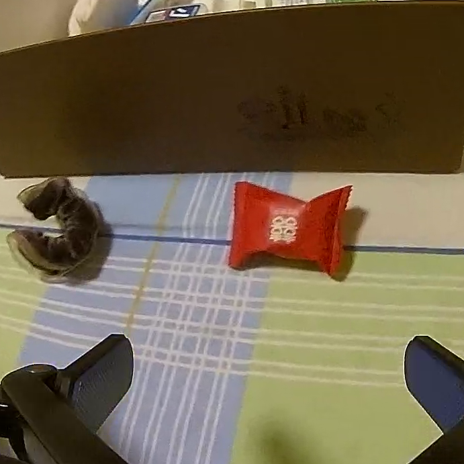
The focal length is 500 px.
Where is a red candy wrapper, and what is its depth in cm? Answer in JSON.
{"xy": [274, 223], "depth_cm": 26.4}
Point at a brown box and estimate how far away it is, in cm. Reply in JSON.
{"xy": [315, 86], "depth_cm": 24.0}
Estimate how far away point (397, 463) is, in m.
0.203
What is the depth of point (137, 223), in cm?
31.0
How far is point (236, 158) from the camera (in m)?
0.301
